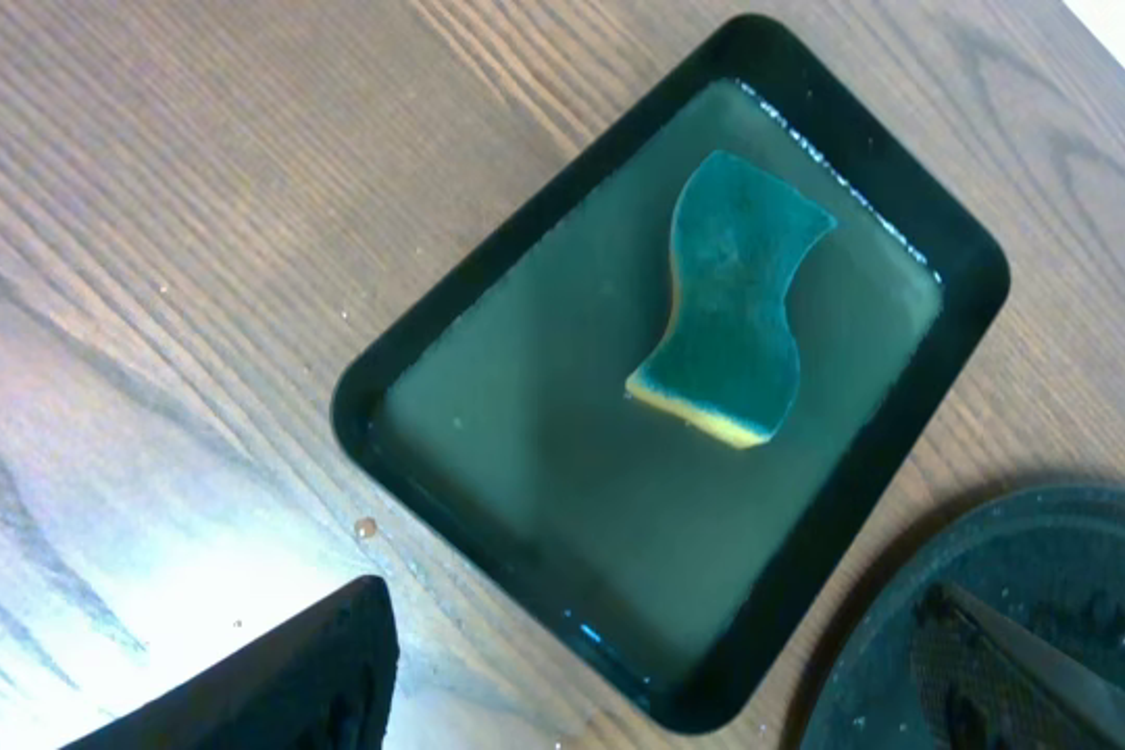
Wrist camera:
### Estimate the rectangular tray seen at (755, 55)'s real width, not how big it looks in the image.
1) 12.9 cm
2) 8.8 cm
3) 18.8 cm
3

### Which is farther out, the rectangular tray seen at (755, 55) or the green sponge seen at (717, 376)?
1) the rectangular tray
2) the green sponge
1

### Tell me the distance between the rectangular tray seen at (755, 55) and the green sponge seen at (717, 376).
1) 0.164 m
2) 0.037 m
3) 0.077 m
1

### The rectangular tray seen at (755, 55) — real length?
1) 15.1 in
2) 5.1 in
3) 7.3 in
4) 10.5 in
4

